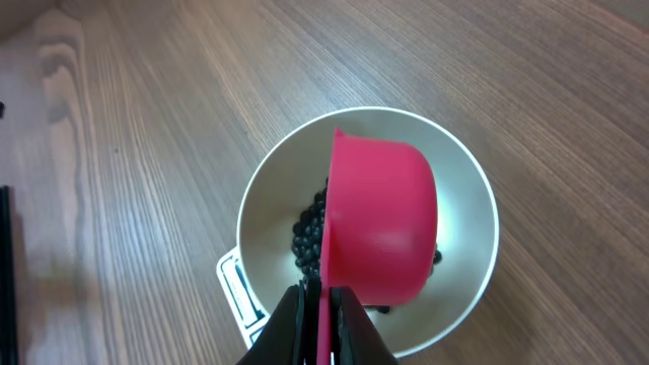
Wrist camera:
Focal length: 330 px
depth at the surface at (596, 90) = 0.31 metres
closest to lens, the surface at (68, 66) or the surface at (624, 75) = the surface at (624, 75)
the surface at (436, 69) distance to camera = 0.36 metres
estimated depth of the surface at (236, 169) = 0.38 metres
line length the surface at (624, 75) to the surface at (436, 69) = 0.17 metres
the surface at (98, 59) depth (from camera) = 0.55 metres
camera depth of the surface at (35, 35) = 0.64 metres
